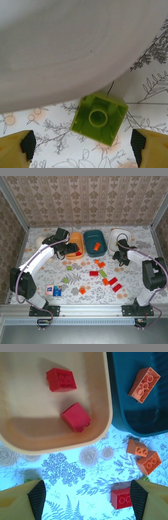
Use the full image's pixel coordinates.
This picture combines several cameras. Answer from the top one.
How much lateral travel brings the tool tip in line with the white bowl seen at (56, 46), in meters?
Left: 0.021m
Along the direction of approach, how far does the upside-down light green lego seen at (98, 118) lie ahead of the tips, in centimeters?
1.1cm
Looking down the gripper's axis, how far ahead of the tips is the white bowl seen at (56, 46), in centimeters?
4.5cm
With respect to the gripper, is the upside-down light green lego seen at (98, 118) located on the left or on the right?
Right
